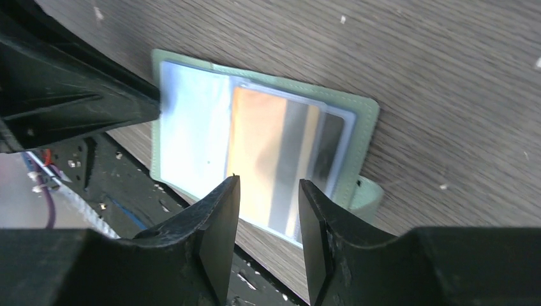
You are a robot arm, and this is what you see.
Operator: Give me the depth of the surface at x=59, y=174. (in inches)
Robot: 12.9 inches
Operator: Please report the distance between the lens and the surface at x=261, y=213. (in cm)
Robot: 18.2 centimeters
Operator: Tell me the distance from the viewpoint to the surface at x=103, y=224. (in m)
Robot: 0.313 meters
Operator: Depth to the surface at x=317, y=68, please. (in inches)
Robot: 5.7 inches
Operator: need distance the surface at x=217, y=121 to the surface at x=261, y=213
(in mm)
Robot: 67 millimeters
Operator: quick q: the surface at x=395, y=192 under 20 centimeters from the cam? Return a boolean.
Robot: True
